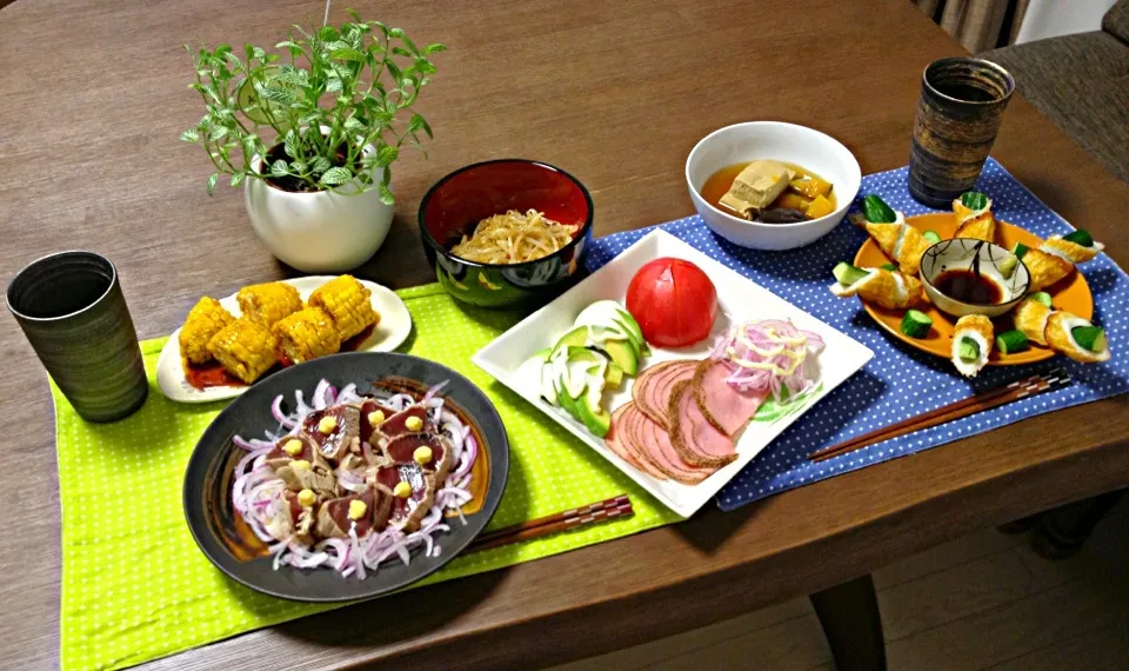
nearer the camera, the shredded onion garnish seen at 352,547 or the white square plate seen at 729,311:
shredded onion garnish
the pair of chopsticks seen at 952,411 camera distance (cm):
109.9
the spot at 841,24/the spot at 426,483 closer to camera:
spot at 426,483
range to the large dark round plate seen at 258,420 (cm):
105.9
measured depth of the orange round plate seen at 946,323 (cm):
115.6
straight-line distance the shredded onion garnish seen at 352,547 to the white square plate seen at 729,311 (cm):
39.1
point-to-point distance the pair of chopsticks seen at 952,411–the plate of grilled corn seen at 276,332 (cm):
53.9
the plate of grilled corn seen at 276,332 camera depth (cm):
112.1
